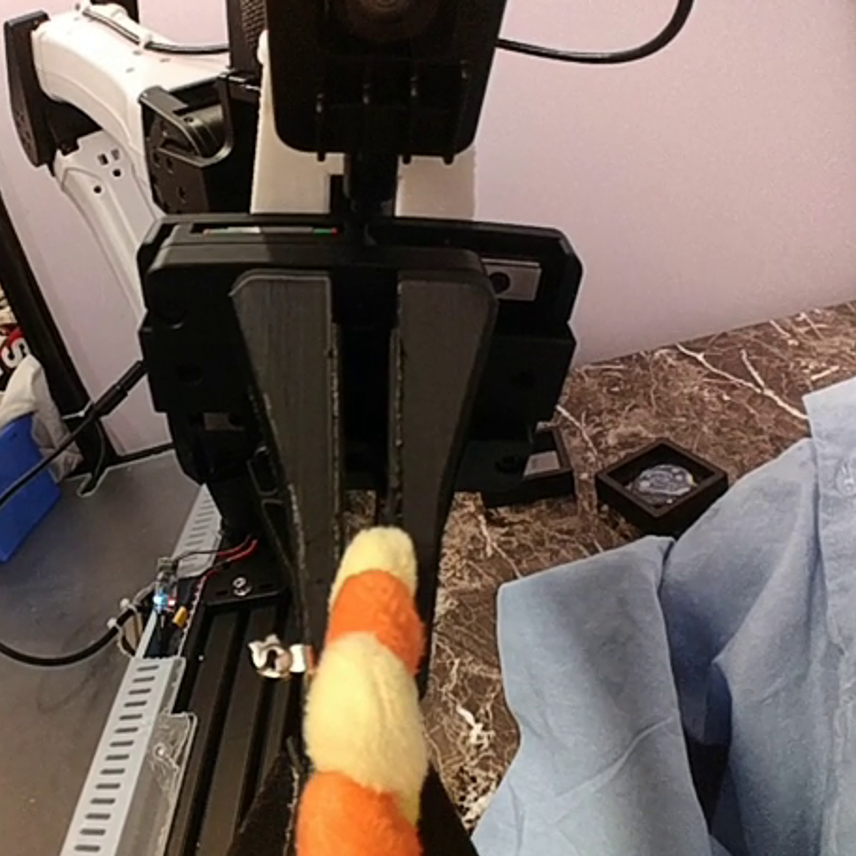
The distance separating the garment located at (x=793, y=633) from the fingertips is 18.8 cm.
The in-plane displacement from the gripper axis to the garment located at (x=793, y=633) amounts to 16.0 cm to the right and 5.5 cm down.
